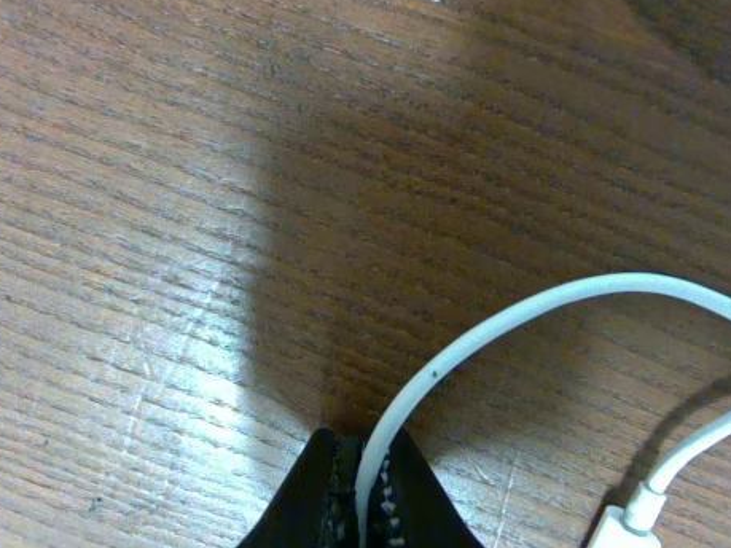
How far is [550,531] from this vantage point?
0.098 m

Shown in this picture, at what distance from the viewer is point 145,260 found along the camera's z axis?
0.090 metres

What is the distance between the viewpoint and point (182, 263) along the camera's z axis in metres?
0.090

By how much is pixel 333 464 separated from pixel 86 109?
0.229 feet

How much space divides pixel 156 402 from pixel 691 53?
106 millimetres

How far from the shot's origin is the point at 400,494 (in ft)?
0.228

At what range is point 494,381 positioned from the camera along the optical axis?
0.091 m

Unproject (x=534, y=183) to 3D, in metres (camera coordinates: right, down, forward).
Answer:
(0.026, -0.014, 0.081)

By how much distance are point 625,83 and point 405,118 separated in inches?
1.29

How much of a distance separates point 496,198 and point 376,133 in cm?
2.2

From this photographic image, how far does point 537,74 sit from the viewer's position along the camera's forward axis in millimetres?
77

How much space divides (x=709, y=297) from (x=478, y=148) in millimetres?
44

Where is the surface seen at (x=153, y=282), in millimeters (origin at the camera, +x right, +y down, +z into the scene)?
(-38, 2, 91)

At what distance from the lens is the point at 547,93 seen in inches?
3.07

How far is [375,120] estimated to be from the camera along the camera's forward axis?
81 mm

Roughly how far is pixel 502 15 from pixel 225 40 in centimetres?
4.2

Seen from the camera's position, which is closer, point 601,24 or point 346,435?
point 601,24

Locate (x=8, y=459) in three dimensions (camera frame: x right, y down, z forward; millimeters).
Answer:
(-74, 38, 105)

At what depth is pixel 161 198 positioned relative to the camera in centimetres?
8.7
